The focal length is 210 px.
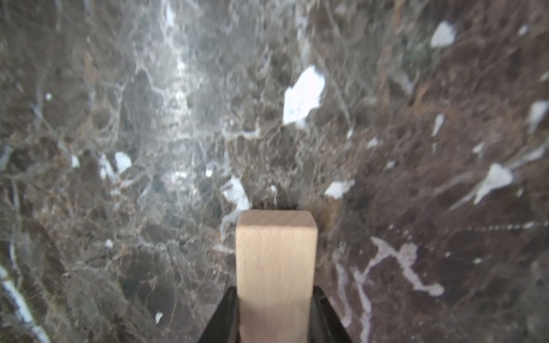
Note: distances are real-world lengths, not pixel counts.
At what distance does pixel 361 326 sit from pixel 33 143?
0.561 feet

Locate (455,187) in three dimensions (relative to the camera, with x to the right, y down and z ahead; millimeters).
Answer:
(79, 7, 93)

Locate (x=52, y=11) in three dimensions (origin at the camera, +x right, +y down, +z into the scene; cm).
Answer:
(-8.0, -5.3, 7.7)

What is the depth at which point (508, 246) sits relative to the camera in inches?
3.94

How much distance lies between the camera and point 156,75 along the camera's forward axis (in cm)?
8.1

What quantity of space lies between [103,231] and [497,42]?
17.7cm

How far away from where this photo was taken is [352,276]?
0.103 metres

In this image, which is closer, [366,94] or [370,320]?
[366,94]

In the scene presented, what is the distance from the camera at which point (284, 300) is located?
3.29 inches

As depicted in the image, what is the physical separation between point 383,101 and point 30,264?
17.4cm

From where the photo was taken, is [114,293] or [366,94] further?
[114,293]

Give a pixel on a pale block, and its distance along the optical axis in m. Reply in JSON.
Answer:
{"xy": [276, 267], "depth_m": 0.079}

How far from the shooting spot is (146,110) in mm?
84

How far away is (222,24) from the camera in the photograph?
7.8 cm

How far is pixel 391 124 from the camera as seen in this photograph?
0.086 meters

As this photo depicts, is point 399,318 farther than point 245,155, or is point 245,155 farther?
point 399,318

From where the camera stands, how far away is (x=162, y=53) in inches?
3.14

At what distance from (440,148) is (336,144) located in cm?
4.3
